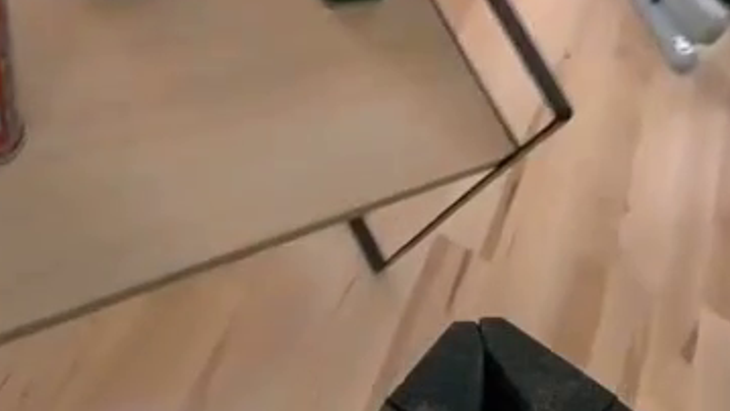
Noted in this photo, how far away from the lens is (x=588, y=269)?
1.524 ft

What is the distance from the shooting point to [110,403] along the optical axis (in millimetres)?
316

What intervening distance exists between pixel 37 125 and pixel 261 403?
0.621 feet

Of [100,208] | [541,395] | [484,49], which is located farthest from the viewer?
[484,49]

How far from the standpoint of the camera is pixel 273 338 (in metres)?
0.36

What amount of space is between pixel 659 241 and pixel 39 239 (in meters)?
0.45

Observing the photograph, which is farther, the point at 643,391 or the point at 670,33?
the point at 670,33

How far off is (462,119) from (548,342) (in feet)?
0.68

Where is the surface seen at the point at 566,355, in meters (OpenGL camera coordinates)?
(0.134, -0.099, -0.426)

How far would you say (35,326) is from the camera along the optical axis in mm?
186

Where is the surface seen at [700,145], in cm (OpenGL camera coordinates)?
(30.3, 5.4, -57.6)

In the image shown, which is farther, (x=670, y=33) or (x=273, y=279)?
(x=670, y=33)

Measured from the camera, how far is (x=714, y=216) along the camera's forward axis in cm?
54.3

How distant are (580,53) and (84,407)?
0.46m

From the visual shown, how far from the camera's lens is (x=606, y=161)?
0.52m

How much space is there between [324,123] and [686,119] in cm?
45.6

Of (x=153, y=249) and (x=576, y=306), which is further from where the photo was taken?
(x=576, y=306)

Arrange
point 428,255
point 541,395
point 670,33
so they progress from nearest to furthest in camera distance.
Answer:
1. point 541,395
2. point 428,255
3. point 670,33

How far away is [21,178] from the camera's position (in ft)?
0.66

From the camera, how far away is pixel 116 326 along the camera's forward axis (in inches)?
13.07

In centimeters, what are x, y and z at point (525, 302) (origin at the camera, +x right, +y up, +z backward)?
(10.8, -6.5, -43.1)

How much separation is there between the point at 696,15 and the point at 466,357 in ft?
1.99

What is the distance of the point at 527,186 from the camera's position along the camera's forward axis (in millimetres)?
475
